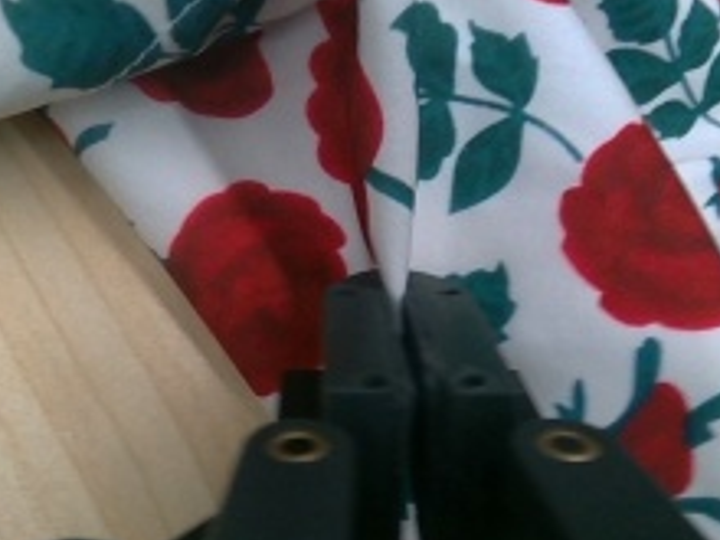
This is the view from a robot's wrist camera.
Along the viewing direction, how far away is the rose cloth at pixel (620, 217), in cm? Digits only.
10.5
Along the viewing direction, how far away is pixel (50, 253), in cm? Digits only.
10.3
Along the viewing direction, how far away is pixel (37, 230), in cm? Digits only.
10.3
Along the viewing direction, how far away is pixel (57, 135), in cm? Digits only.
9.4
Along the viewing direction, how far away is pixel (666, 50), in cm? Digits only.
14.8
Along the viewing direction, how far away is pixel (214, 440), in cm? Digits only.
10.4
